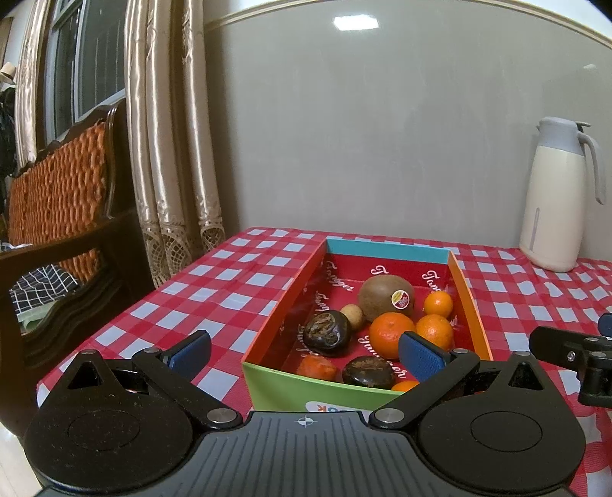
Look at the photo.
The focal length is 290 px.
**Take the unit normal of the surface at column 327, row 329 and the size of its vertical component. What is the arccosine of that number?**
approximately 34°

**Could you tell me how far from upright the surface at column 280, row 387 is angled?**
approximately 1°

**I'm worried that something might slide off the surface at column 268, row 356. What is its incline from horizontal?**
approximately 86°

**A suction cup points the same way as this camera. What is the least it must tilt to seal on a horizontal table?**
approximately 68°

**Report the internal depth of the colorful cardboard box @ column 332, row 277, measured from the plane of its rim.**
approximately 5.6cm

